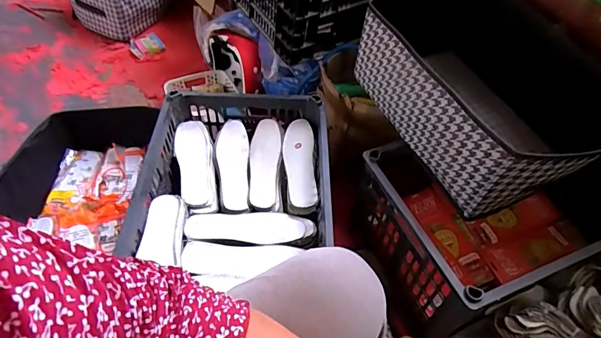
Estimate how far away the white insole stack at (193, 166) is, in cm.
84.0
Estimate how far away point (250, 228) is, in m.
0.737
